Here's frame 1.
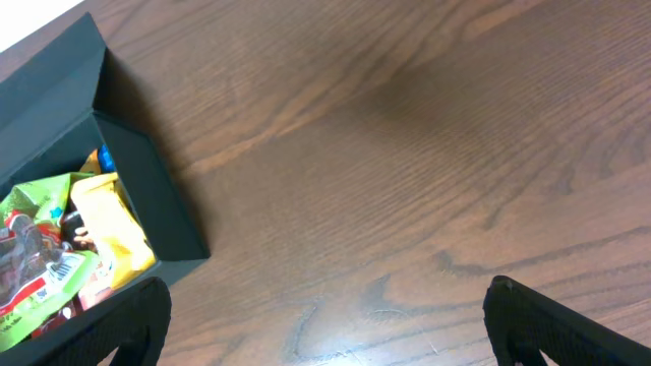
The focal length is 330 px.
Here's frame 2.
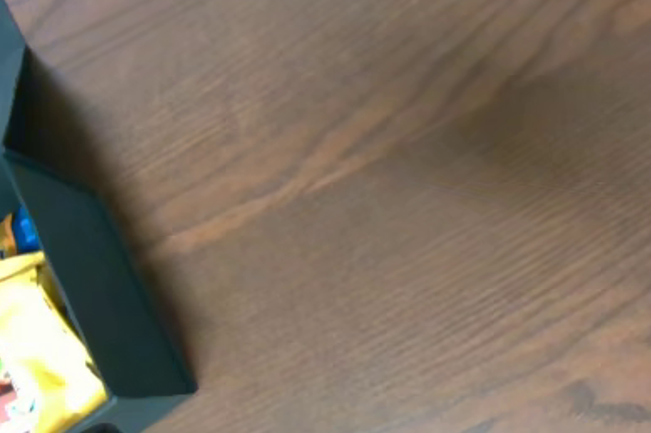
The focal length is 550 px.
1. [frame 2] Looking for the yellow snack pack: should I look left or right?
Left
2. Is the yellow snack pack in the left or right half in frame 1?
Left
